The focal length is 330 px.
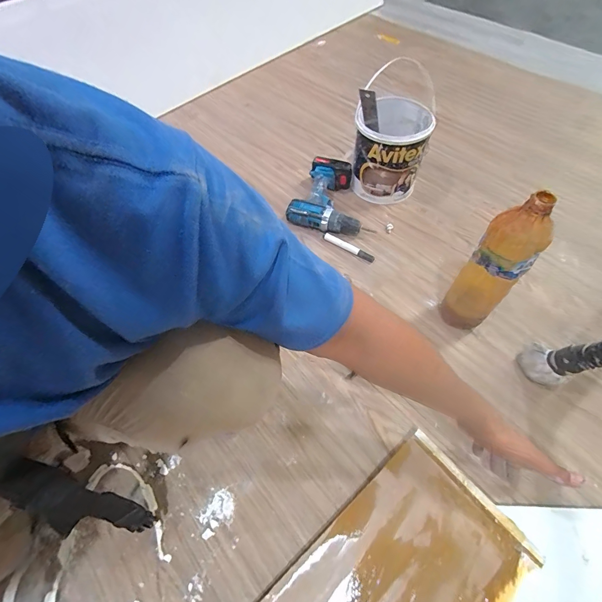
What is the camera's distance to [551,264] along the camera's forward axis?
0.727 metres

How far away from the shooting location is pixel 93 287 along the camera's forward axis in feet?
0.600

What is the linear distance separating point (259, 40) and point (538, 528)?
1.948 meters

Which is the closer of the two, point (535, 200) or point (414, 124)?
point (535, 200)

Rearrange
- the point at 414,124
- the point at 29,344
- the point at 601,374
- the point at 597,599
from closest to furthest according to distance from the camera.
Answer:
1. the point at 29,344
2. the point at 597,599
3. the point at 601,374
4. the point at 414,124

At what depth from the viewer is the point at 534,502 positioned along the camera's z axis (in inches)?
19.82

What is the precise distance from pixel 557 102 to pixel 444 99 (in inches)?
13.82

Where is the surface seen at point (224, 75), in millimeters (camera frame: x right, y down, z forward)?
(-372, -1094, 1604)

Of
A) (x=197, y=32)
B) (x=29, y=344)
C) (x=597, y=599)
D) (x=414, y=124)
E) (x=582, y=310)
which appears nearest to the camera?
(x=29, y=344)

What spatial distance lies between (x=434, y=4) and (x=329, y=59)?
682 mm

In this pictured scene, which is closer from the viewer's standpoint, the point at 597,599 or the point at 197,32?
the point at 597,599

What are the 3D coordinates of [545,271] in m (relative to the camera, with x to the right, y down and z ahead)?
(0.538, -0.064, 0.716)

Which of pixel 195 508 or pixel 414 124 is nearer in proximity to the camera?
pixel 195 508

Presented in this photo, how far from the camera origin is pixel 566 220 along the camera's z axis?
81.2 cm

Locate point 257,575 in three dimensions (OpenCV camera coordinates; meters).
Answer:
(-0.064, 0.402, 0.479)

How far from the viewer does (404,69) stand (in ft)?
3.834

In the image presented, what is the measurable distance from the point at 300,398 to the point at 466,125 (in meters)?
0.990

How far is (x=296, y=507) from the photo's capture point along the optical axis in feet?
1.707

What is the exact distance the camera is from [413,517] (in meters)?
0.479

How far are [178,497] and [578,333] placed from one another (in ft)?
2.641

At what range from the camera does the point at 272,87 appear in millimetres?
1223

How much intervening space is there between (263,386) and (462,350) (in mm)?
510

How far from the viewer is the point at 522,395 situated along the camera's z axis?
0.606 metres
